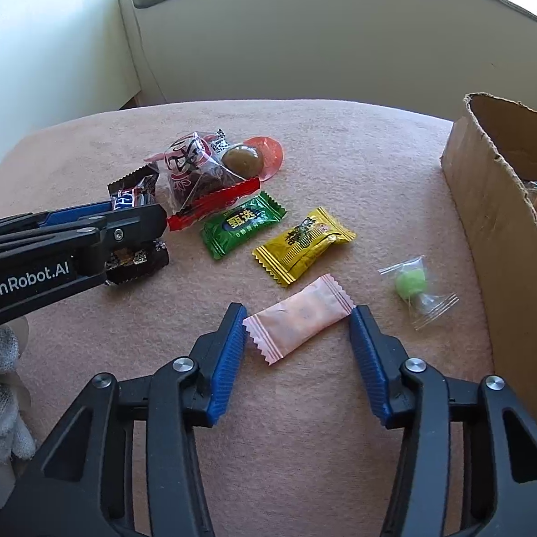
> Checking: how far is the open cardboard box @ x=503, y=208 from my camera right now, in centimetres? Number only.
9.5
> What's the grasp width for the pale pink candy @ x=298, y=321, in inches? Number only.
0.8
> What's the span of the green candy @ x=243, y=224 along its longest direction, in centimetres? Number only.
4.7
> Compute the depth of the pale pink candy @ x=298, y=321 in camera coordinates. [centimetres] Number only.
11.6
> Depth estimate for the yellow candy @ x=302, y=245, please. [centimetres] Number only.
13.5
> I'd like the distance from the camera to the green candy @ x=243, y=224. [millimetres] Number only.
148
